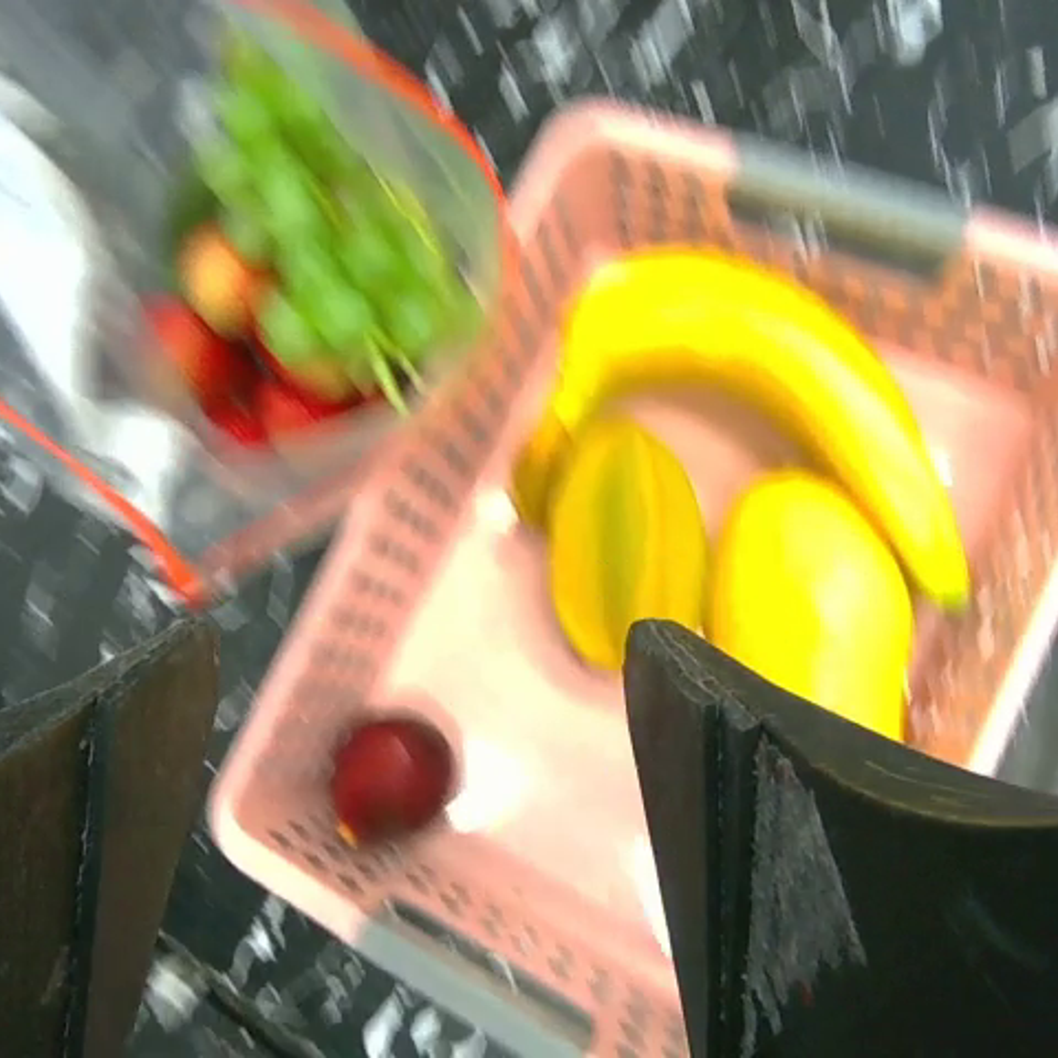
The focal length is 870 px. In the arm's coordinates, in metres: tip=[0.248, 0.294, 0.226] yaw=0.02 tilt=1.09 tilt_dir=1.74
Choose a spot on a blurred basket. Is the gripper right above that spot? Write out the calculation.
Blurred basket: at (402, 547)
Where the gripper would land: (577, 674)
Offset right in the picture ≈ -0.061 m
Offset up in the picture ≈ 0.047 m
Picture right, in the arm's axes = (cos(yaw), sin(yaw)) = (cos(0.02), sin(0.02)) = (1.000, 0.020)
Picture up, in the arm's axes = (-sin(yaw), cos(yaw)) = (-0.020, 1.000)
Move = offset right × picture right + offset up × picture up = -0.061 × (1.000, 0.020) + 0.047 × (-0.020, 1.000) = (-0.062, 0.046) m
Goal = tip + move = (0.248, 0.294) + (-0.062, 0.046) = (0.186, 0.340) m
Distance to move = √((-0.062)² + 0.046²) = 0.077 m
Lined up (within 0.02 m)? 0.077 ≥ 0.02, so no
